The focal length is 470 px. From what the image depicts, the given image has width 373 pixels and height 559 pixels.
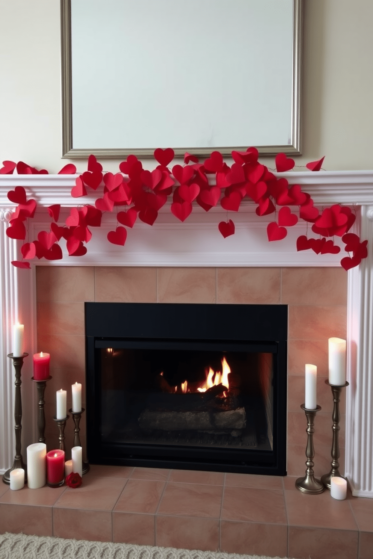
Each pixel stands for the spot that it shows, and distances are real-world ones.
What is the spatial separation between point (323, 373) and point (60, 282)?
1.16m

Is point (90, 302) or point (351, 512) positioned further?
point (90, 302)

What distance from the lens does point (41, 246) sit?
1765 millimetres

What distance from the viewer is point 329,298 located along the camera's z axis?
72.8 inches

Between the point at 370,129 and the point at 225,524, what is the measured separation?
1550mm

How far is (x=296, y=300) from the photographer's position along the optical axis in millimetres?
1866

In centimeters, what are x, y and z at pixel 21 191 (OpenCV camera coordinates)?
(-62, -33, 175)

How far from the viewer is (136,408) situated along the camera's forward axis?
2.12m

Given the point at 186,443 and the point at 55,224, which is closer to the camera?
the point at 55,224

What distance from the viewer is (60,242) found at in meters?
1.96

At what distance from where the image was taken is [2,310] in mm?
1912

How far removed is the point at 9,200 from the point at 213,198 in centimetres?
81

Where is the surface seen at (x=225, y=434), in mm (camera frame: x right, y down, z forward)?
(171, 685, 2062)

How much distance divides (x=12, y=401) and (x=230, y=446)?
0.94 meters

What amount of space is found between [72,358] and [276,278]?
936 millimetres

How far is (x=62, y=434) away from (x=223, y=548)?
30.1 inches

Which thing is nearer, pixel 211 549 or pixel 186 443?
pixel 211 549

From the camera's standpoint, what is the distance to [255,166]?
1595 millimetres

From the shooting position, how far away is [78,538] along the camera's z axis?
1707mm

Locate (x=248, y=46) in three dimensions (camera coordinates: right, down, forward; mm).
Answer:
(242, -908, 1813)

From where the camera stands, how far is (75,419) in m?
1.92
